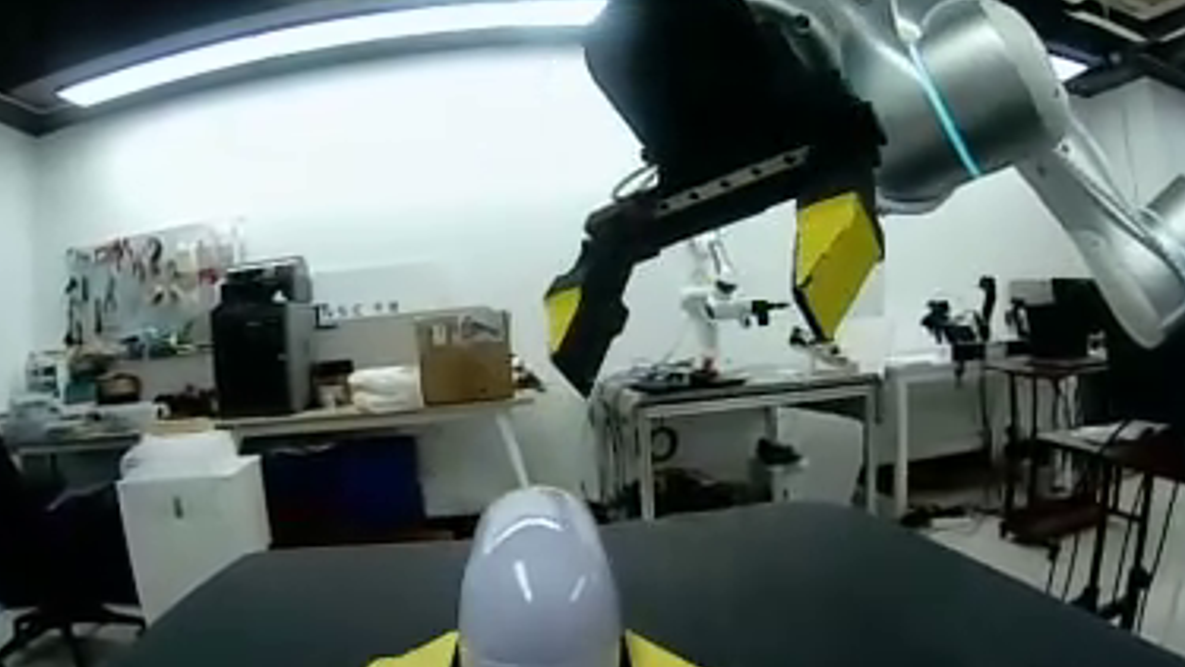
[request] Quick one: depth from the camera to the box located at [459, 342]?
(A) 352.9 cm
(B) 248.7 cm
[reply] (B) 248.7 cm
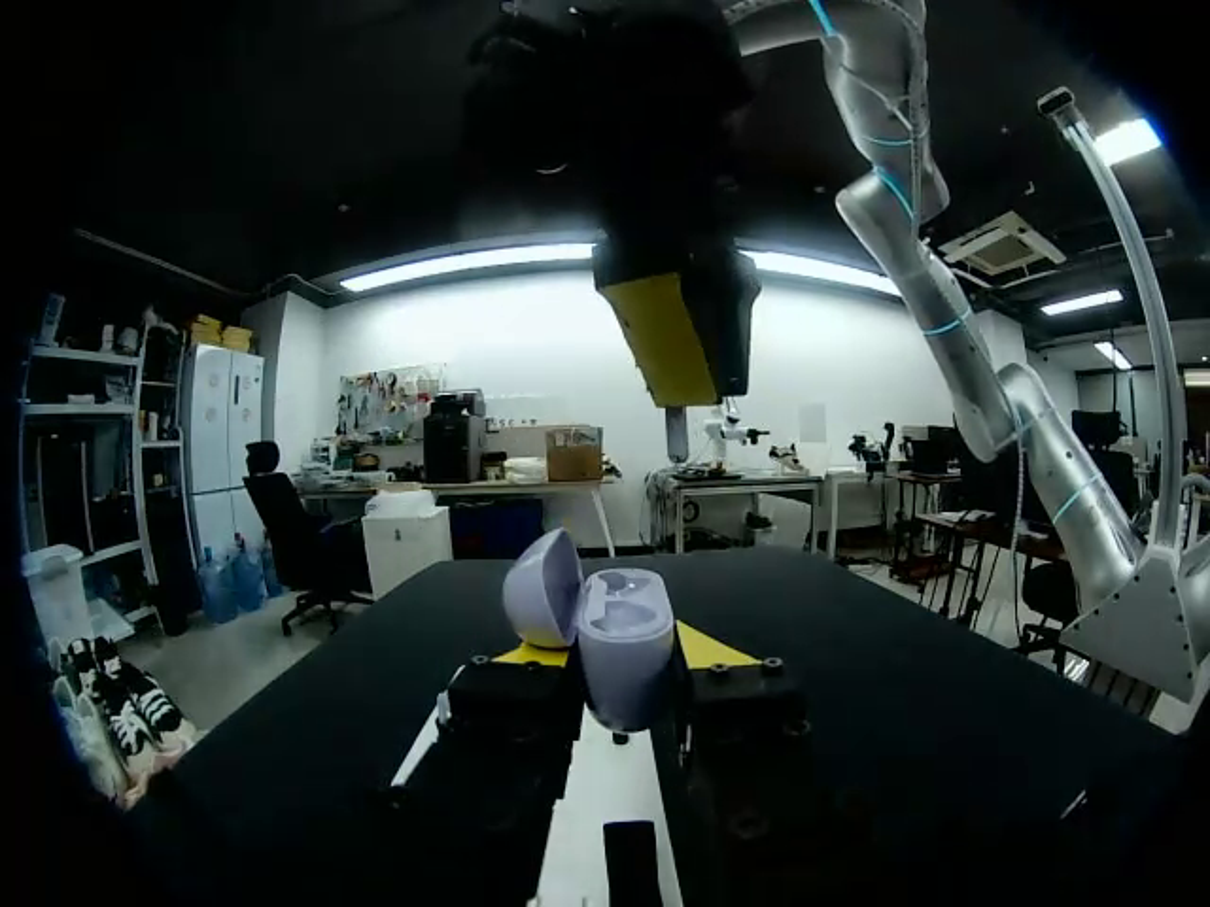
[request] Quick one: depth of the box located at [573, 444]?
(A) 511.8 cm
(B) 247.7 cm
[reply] (B) 247.7 cm
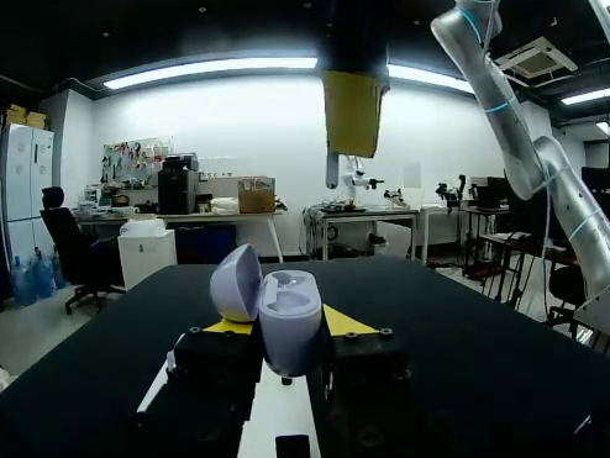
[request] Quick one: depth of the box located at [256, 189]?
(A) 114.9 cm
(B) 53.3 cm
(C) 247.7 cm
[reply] (C) 247.7 cm
